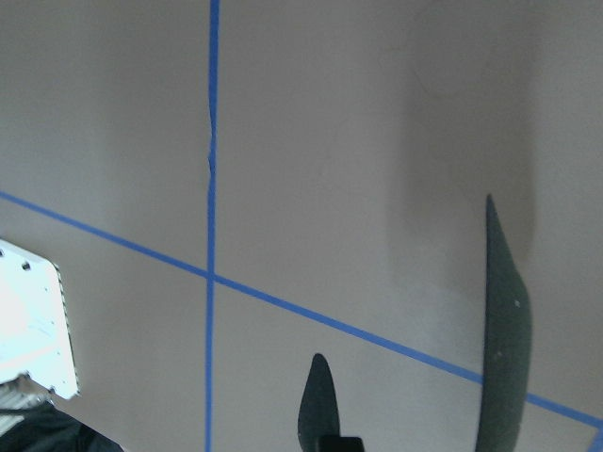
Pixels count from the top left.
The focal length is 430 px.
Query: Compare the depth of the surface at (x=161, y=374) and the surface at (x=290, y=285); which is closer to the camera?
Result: The surface at (x=290, y=285)
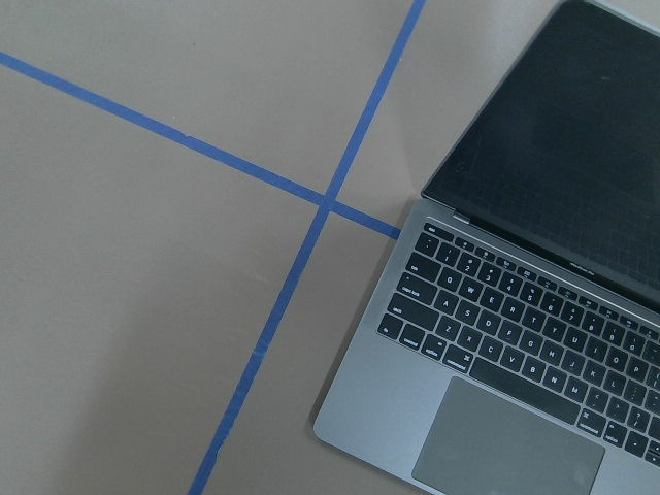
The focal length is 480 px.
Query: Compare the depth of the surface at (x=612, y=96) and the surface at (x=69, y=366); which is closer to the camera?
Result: The surface at (x=612, y=96)
